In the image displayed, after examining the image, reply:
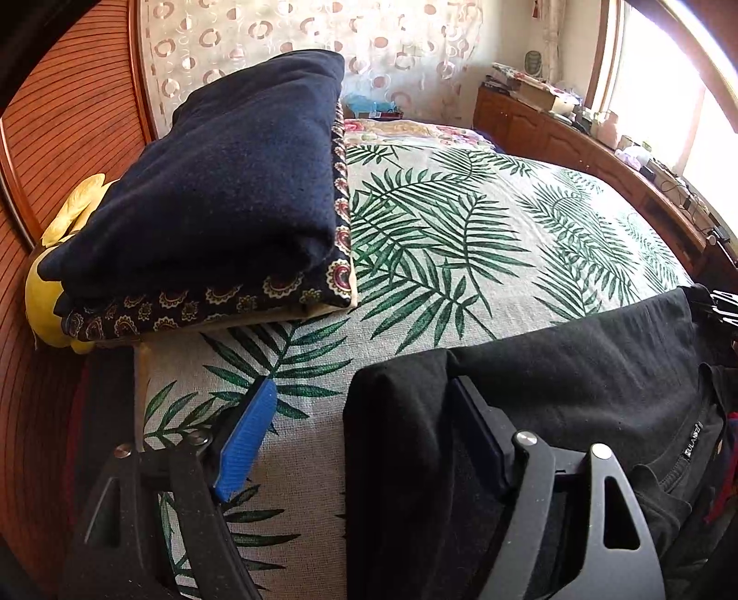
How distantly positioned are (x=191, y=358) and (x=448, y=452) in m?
0.126

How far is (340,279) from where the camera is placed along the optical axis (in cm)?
10.2

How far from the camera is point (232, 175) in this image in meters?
0.079

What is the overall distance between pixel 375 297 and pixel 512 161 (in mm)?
311

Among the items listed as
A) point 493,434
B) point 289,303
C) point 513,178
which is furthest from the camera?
point 513,178

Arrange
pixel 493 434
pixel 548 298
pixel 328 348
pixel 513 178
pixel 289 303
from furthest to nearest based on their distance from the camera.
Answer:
pixel 513 178
pixel 548 298
pixel 328 348
pixel 289 303
pixel 493 434

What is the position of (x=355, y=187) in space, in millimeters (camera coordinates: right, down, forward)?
(-5, -104, 224)

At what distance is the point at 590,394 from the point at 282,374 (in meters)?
0.161

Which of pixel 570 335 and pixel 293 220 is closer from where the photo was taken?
pixel 293 220

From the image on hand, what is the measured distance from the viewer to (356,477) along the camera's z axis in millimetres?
96

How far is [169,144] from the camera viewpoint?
0.410ft

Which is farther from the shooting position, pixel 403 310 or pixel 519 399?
pixel 403 310

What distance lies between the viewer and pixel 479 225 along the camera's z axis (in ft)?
0.658

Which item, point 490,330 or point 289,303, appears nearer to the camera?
point 289,303

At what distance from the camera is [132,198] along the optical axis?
7.5 centimetres

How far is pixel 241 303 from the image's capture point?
3.71 inches

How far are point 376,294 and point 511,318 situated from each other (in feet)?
0.259

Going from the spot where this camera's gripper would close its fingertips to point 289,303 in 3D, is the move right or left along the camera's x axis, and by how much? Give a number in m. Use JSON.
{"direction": "left", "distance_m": 0.025}

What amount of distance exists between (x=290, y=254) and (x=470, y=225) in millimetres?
162

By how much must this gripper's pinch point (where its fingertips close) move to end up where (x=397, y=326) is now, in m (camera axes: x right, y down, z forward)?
(0.018, -0.027, 0.012)

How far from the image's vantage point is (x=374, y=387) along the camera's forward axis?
114 millimetres

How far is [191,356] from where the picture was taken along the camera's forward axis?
0.125 metres

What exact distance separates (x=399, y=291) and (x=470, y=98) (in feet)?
7.372

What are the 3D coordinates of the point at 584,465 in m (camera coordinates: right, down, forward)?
(0.065, 0.045, 0.055)

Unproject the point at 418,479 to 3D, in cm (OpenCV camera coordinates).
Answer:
(2.1, 6.2, 9.1)

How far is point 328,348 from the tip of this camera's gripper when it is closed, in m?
0.024

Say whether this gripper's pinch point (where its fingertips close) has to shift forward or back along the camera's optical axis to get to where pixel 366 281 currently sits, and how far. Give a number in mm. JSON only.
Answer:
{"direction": "forward", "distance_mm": 29}
